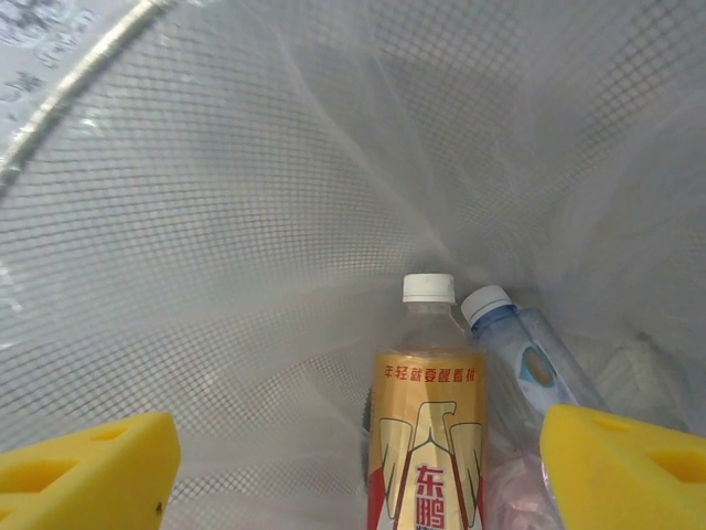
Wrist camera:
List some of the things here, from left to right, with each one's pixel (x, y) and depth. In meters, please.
1. mesh trash bin: [214, 214]; 0.160 m
2. gold beverage bottle: [427, 456]; 0.220 m

